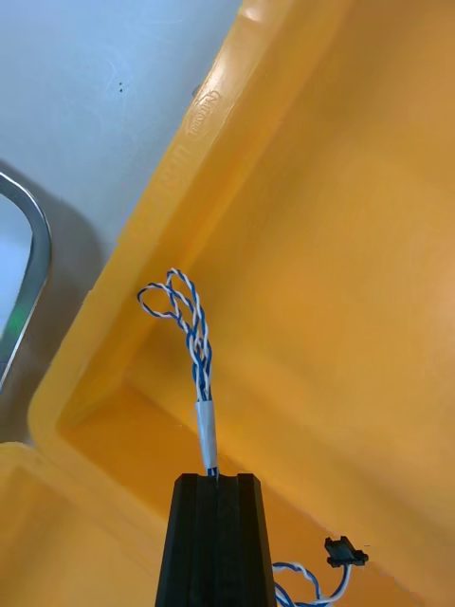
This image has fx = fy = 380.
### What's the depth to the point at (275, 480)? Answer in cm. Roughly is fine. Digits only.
24

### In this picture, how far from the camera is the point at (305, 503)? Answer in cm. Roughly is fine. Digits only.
24

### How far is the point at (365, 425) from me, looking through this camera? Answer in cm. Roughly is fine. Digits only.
22

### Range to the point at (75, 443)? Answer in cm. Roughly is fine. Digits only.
19

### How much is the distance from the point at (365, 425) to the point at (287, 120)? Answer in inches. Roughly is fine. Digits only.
7

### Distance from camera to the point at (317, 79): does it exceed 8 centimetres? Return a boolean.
true

